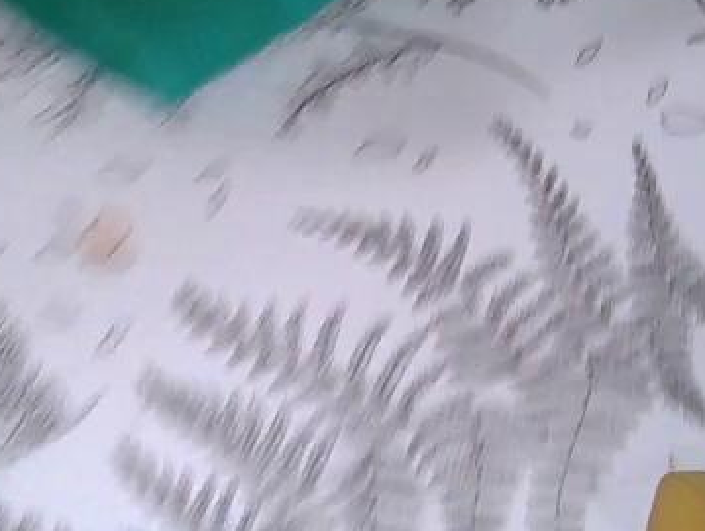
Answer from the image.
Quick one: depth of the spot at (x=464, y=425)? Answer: 16.8 cm
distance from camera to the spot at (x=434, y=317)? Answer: 16.2 cm
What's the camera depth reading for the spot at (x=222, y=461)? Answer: 16.5 cm
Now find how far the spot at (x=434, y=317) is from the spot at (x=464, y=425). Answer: 2.5 cm
